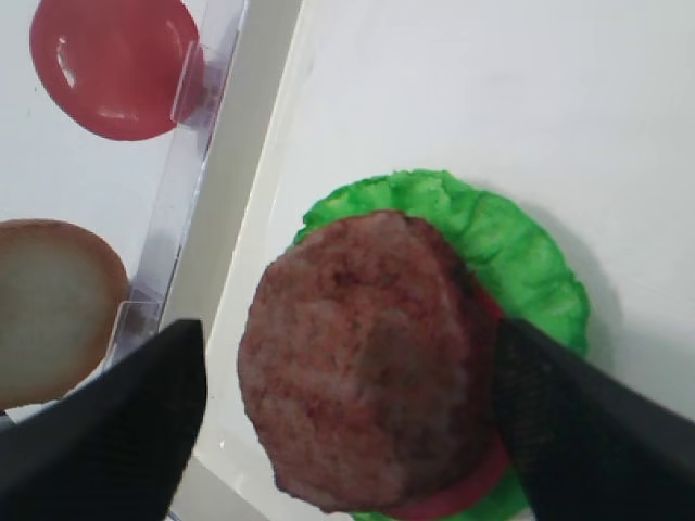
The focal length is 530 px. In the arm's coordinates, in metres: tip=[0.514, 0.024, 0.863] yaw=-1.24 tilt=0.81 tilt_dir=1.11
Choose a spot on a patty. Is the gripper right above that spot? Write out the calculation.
Patty: pixel (358, 370)
Spot straight below the gripper: (414, 348)
Offset right in the picture ≈ -0.018 m
Offset up in the picture ≈ -0.007 m
Picture right, in the arm's axes = (cos(yaw), sin(yaw)) = (cos(-1.24), sin(-1.24)) = (0.325, -0.946)
Picture up, in the arm's axes = (-sin(yaw), cos(yaw)) = (0.946, 0.325)
Move = offset right · picture right + offset up · picture up = -0.018 · (0.325, -0.946) + (-0.007) · (0.946, 0.325) = (-0.012, 0.015) m
Target = tip + move = (0.514, 0.024) + (-0.012, 0.015) = (0.502, 0.039) m
Length of the move = √((-0.012)² + 0.015²) = 0.019 m
Lined up (within 0.02 m)? 0.019 < 0.02, so yes
